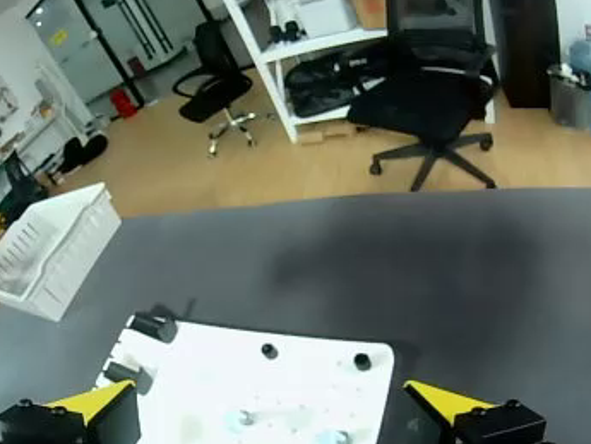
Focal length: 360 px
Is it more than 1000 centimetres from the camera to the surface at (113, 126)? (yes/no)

no

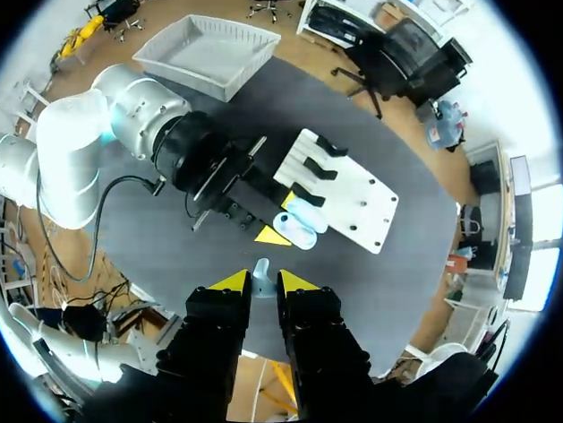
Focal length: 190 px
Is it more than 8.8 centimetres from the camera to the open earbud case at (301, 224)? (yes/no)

yes

